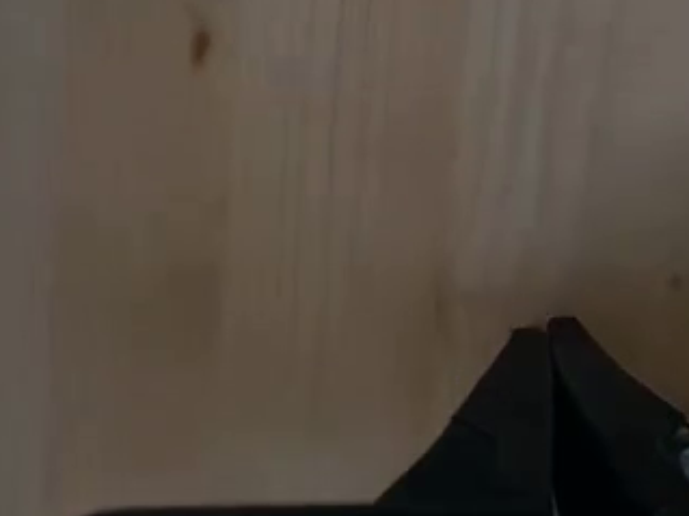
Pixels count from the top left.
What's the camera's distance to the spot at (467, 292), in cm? Looks like 10.4 centimeters.
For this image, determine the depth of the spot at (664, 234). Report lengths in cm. Roughly 8.9 centimeters from the viewpoint.
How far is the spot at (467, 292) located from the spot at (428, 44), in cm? approx 3.8 centimeters
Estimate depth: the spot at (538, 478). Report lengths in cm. Approximately 6.1 centimeters.
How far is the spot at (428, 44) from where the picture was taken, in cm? Close to 10.5 centimeters.
